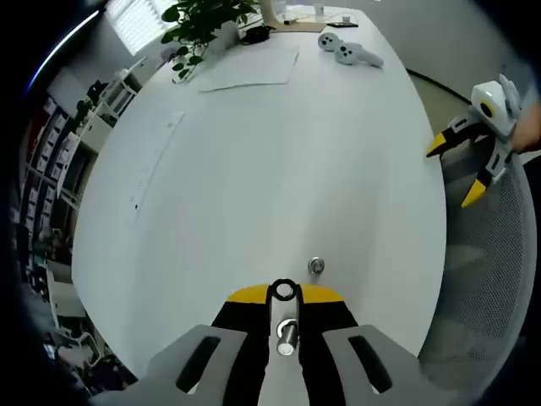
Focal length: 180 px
[request] i need the depth for the spot at (379, 293)
Report lengths in centimetres. Leave out the unit.
[reply] 19.0
[request] In this photo, does the spot at (163, 277) lie less than 60 cm from the point the shot was taken from? Answer yes or no.
[reply] yes
[request] farther from camera: the spot at (259, 290) or the spot at (159, 104)?
[reply] spot at (159, 104)
[request] Compute the depth of the spot at (318, 275) in camera coordinates. Report lengths in centimetres. Leave out the unit.
[reply] 21.3
[request] The spot at (163, 277) and the spot at (318, 275): distance (centimetres)? Leave out the unit.
[reply] 25.8
